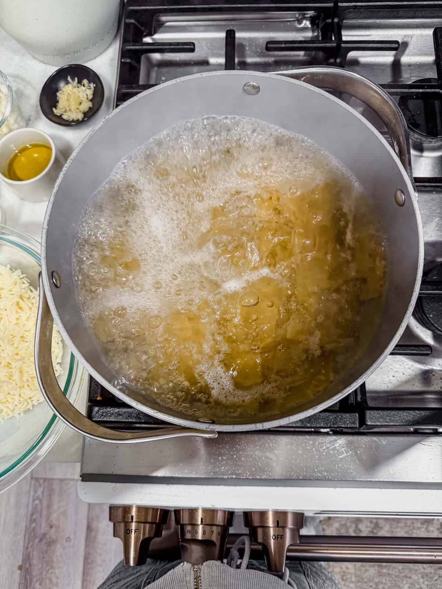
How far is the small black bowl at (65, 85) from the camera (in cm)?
62.8
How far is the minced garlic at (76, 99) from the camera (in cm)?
62.4
